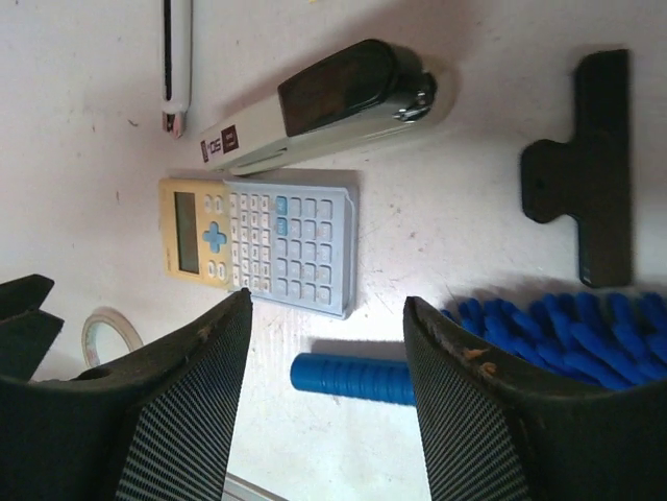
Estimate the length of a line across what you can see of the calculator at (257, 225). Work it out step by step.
Physical span ≈ 7.9 cm
Edge pixels: (254, 298), (260, 180)
Span in pixels = √((260 - 254)² + (298 - 180)²) = 118 px
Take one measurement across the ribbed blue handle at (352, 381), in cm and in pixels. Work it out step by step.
Physical span ≈ 2.2 cm
Edge pixels: (351, 395), (355, 358)
Span in pixels = √((355 - 351)² + (395 - 358)²) = 37 px
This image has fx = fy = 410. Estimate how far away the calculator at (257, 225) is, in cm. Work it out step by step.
Distance = focal length × physical span / span in pixels = 410 × 7.9 / 118 = 27.4 cm
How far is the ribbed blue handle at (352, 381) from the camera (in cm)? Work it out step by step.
Distance = focal length × physical span / span in pixels = 410 × 2.2 / 37 = 24.4 cm
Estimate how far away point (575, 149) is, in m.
0.175
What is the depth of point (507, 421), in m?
0.065
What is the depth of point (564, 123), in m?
0.186
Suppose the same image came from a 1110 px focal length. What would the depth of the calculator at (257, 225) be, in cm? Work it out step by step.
Distance = focal length × physical span / span in pixels = 1110 × 7.9 / 118 = 74.3 cm
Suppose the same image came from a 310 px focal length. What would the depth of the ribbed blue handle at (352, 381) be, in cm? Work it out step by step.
Distance = focal length × physical span / span in pixels = 310 × 2.2 / 37 = 18.4 cm
